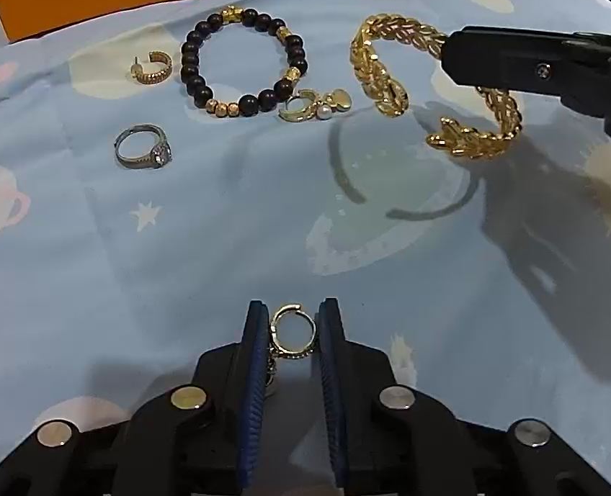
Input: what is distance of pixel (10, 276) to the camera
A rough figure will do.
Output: 0.13 m
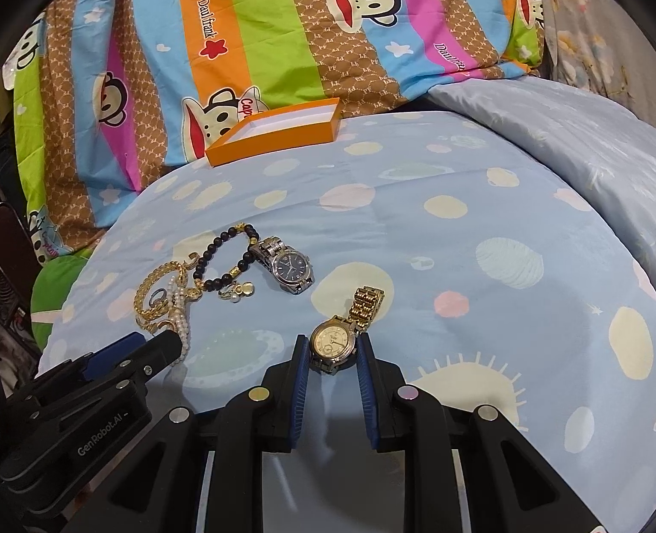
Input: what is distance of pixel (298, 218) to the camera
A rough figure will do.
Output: 0.22 m
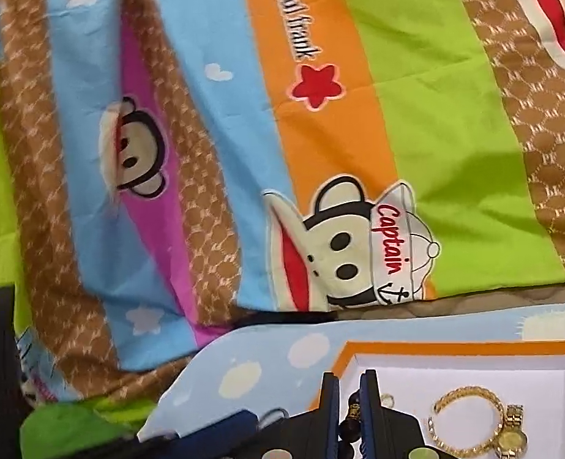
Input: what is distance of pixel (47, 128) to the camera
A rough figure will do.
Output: 0.47 m
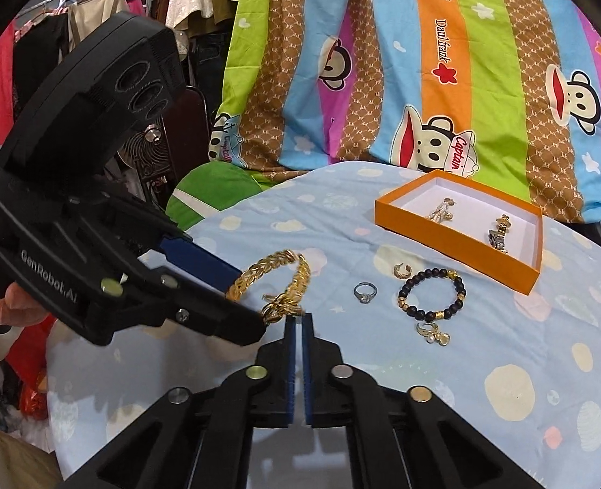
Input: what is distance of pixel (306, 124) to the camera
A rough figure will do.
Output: 0.65 m
